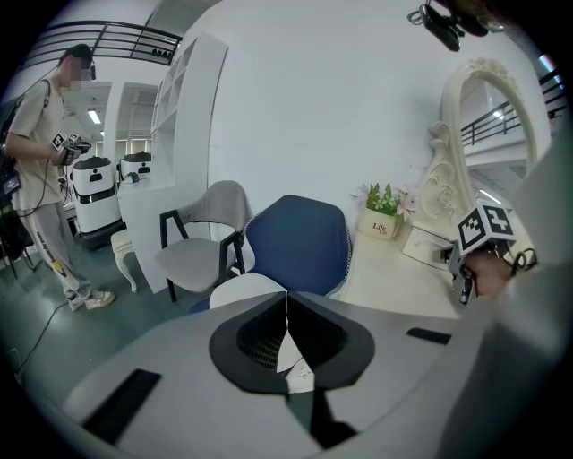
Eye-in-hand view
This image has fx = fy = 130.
1. Judging from the image, how far is point (375, 208) from point (289, 286)?
A) 236 mm B) 449 mm
B
2. Judging from the image, how far is point (363, 155) from point (163, 188)?
A) 1075 mm B) 249 mm C) 518 mm D) 120 mm
A
3. Judging from the image, how far is point (337, 273) from point (170, 232)?
A) 496 mm B) 972 mm
B
4. Figure out whether point (337, 273) or point (289, 286) is nearer the camera.
A) point (289, 286) B) point (337, 273)
B
5. Now determine: point (170, 232) or point (375, 208), which is farther from the camera?
A) point (375, 208) B) point (170, 232)
B
6. Compute the depth of point (293, 117) in camera coordinates.
A) 277 mm B) 489 mm
B
7. Of point (163, 188) and point (363, 155), is the latter farther from the camera?
A) Yes B) No
B
